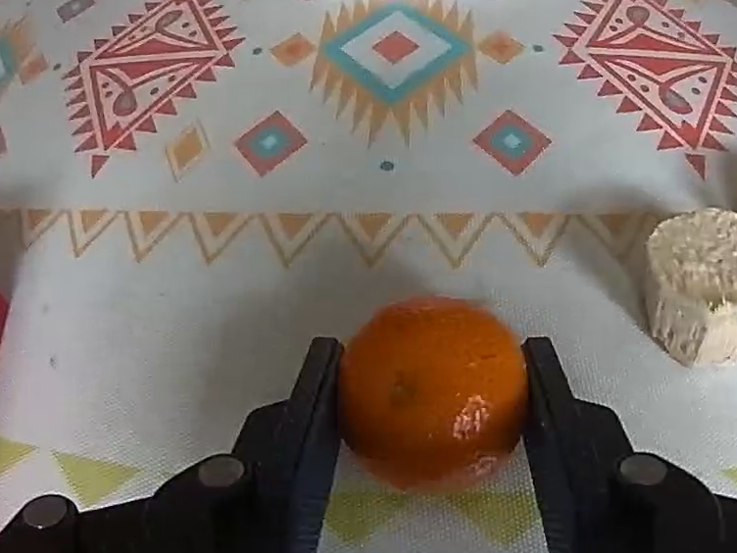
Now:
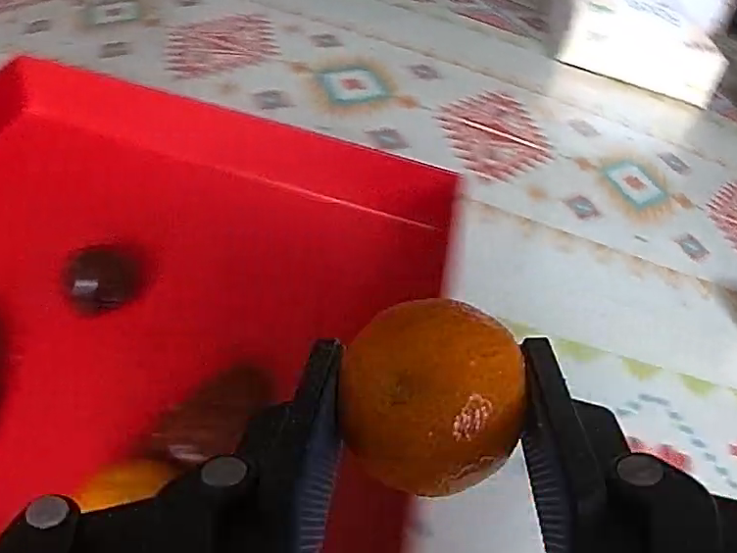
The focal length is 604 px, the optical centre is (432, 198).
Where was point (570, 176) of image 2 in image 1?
[263, 86]
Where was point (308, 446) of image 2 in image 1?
on the gripper
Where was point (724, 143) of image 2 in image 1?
out of view
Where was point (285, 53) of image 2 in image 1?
out of view
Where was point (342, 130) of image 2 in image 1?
out of view
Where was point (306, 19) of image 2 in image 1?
out of view
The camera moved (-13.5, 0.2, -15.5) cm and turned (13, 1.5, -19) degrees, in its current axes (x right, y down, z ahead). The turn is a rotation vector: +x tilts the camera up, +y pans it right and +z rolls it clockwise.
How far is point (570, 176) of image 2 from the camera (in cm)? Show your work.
In image 1: (263, 86)
Lens distortion: small
Without the rotation = (263, 86) rotated by (-13, -1.5, 19) degrees = (273, 171)
Shift in x = 273 − 570 = -297 px
Pixels from centre = 273 − 432 = -159 px
Depth = (focal length × move right − pixels from centre × move ahead) ÷ shift = (604 × (-13.5) − (-159) × (-15.5)) ÷ (-297) = (-8154 − 2464.5) ÷ (-297) = -10618.5 ÷ (-297) = 35.8 cm
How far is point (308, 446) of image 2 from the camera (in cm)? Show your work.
In image 1: it moves with the camera, so can't triangulate
Depth by eye ≈ 8.1 cm
